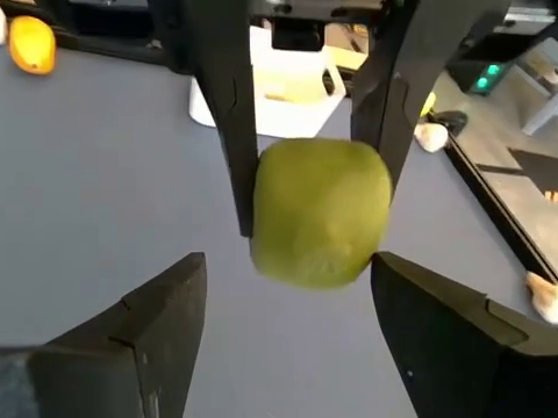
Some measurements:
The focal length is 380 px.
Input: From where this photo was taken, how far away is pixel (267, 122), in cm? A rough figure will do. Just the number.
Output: 49
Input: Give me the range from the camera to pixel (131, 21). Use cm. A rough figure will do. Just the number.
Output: 13
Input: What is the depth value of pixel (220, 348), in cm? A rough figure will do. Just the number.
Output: 30
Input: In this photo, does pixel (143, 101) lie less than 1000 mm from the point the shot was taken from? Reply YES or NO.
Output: YES
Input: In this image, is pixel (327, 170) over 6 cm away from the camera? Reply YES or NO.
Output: YES
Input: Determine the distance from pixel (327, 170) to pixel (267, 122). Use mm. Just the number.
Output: 396
